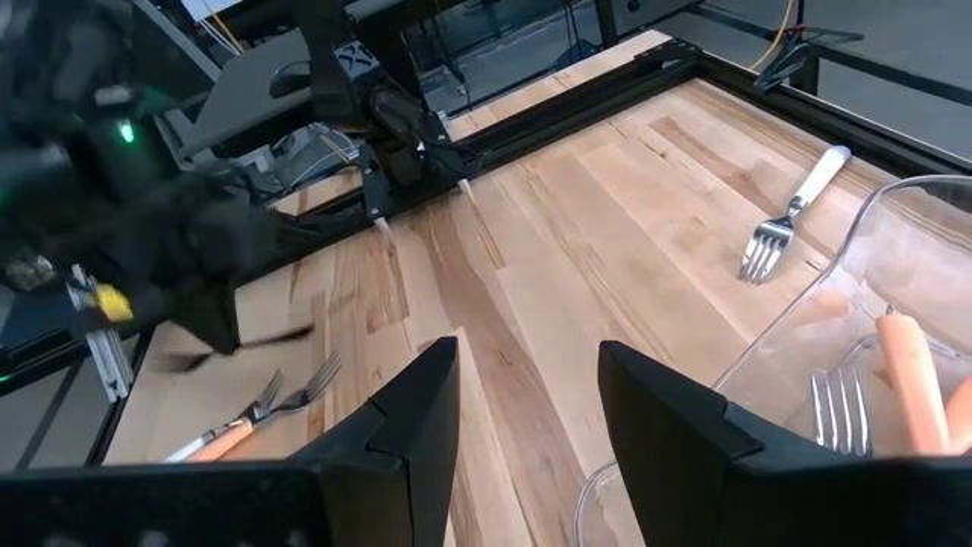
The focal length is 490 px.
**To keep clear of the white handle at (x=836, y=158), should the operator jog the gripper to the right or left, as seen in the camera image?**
left

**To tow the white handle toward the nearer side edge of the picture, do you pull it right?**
yes

